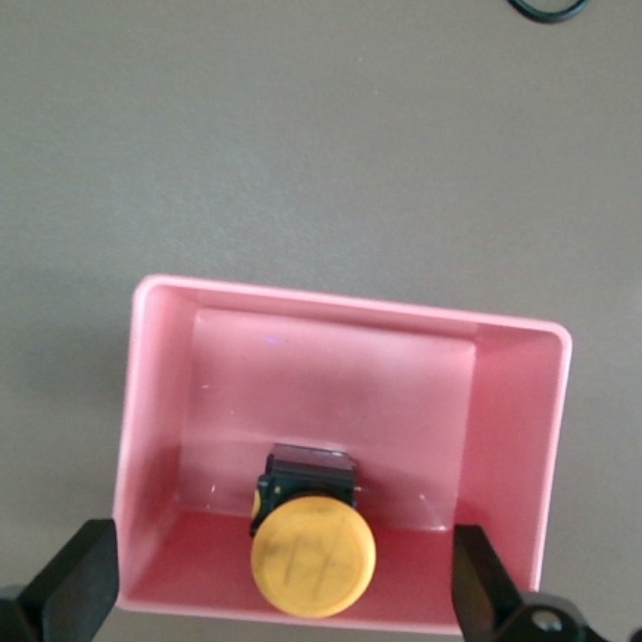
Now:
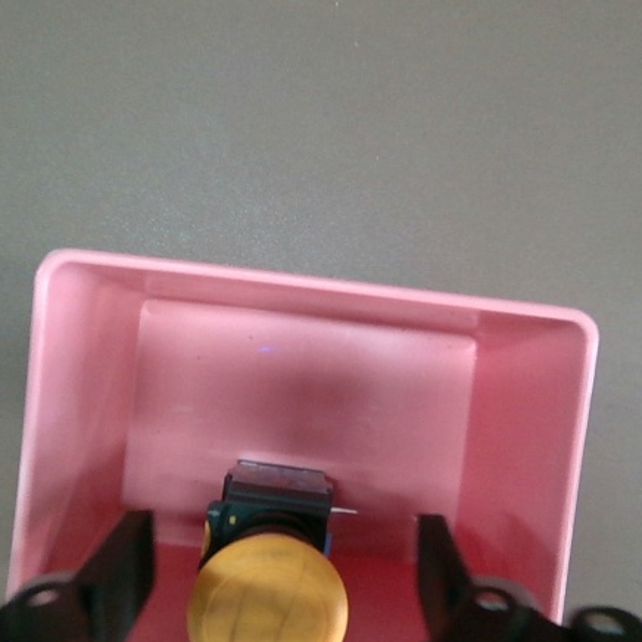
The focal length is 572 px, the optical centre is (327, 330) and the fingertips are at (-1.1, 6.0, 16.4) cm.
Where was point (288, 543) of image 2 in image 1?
[330, 503]
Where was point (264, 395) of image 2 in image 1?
[296, 389]
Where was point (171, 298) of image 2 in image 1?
[219, 307]
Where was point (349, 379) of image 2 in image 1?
[368, 376]
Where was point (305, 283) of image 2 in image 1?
[335, 300]
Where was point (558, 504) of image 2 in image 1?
[538, 485]
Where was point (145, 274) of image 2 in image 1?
[207, 292]
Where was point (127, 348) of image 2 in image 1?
[185, 349]
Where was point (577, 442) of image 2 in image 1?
[554, 430]
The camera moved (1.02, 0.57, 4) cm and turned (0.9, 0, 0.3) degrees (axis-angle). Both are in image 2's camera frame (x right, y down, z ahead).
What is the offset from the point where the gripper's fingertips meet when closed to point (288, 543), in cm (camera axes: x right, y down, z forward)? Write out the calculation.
Match in image 1: (330, 503)
Lens distortion: small
With the camera's turn undone = (330, 503) rotated by (-0.9, 0, -0.3) degrees = (331, 513)
Shift in x = 331 - 288 = 43 px
Pixels from centre = 331 - 327 = 4 px
Depth = (focal length · move right - pixels from centre · move ahead) / shift = (572 · 1.02 - 4 · 4) / 43 = (583.44 - 16) / 43 = 567.44 / 43 = 13.2 cm
Right of the camera = (x - centre x) · depth / focal length = (288 - 327) · 13.2 / 572 = -0.9 cm
Down from the camera = (y - centre y) · depth / focal length = (543 - 330) · 13.2 / 572 = 4.9 cm
Offset = (right, down, depth) - fingertips = (-0.9, 4.9, 13.2) - (-1.1, 6.0, 16.4) = (0.2, -1.1, -3.2) cm
If I closed now, would that point be between the fingertips? maybe
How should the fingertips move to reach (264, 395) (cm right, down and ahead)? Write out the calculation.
Match in image 1: (296, 389)
Lens distortion: small
With the camera's turn undone = (296, 389) rotated by (-0.9, 0, -0.3) degrees = (296, 398)
Shift in x = 296 - 264 = 32 px
Pixels from centre = 296 - 327 = -31 px
Depth = (focal length · move right - pixels from centre · move ahead) / shift = (572 · 1.02 - (-31) · 4) / 32 = (583.44 - (-124)) / 32 = 707.44 / 32 = 22.1 cm
Right of the camera = (x - centre x) · depth / focal length = (264 - 327) · 22.1 / 572 = -2.4 cm
Down from the camera = (y - centre y) · depth / focal length = (395 - 330) · 22.1 / 572 = 2.5 cm
Offset = (right, down, depth) - fingertips = (-2.4, 2.5, 22.1) - (-1.1, 6.0, 16.4) = (-1.3, -3.5, 5.7) cm
If I closed now, would that point be between the fingertips? no
